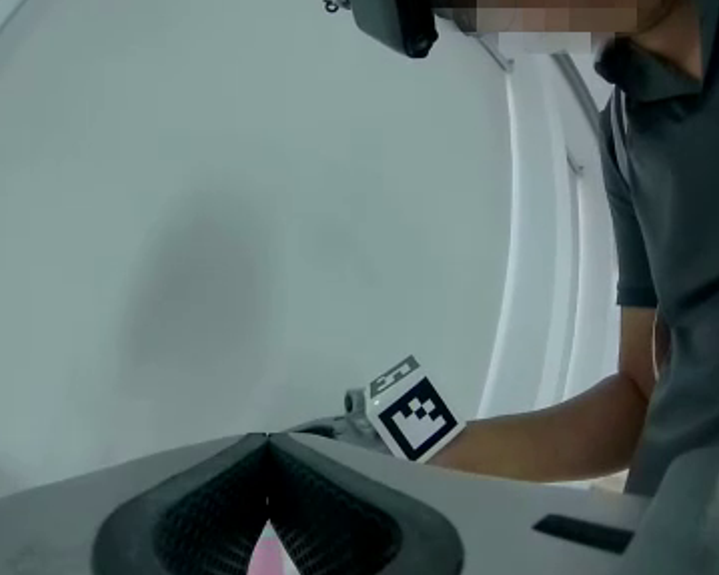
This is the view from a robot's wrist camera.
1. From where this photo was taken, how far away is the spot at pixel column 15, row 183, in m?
0.245 metres
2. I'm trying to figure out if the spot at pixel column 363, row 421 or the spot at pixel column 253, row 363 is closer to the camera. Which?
the spot at pixel column 363, row 421
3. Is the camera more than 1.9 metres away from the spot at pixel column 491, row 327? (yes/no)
no
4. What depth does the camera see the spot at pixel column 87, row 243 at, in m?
0.328 metres
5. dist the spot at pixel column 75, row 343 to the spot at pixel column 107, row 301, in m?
0.086 metres
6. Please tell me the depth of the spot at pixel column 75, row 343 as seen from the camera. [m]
0.316 metres
